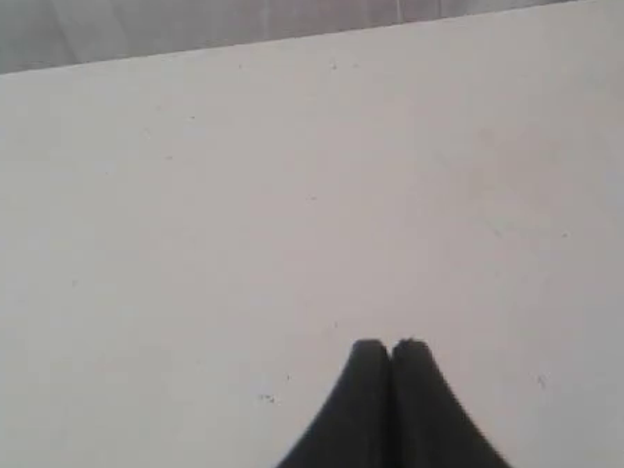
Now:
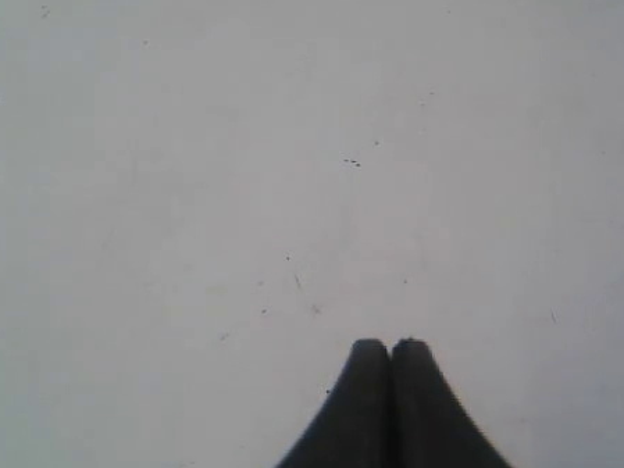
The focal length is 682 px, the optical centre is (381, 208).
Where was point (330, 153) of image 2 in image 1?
[245, 394]
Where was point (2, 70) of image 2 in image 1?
out of view
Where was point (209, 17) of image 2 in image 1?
[133, 255]
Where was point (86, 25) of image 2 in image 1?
[16, 267]
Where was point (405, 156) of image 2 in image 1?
[312, 393]
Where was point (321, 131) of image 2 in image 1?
[237, 371]
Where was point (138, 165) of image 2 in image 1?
[66, 417]
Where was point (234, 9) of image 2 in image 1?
[156, 246]
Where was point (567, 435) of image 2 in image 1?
out of view
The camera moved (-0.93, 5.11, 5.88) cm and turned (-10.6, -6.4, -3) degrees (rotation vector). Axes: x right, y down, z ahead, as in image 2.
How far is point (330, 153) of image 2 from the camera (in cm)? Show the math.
Match in image 1: (245, 394)
Lens distortion: small
Without the rotation = (245, 394) rotated by (10.6, 6.4, 3) degrees = (320, 257)
Shift in y = 257 - 153 = 104 px
Pixels from centre = 257 - 208 = 49 px
Depth = (focal length × move down - pixels from centre × move ahead) / shift = (682 × 5.11 - 49 × 5.88) / 104 = (3485.02 - 288.12) / 104 = 3196.9 / 104 = 30.7 cm
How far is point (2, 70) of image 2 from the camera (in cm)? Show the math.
Match in image 1: out of view, so can't triangulate
Estimated depth ≈ 38.9 cm
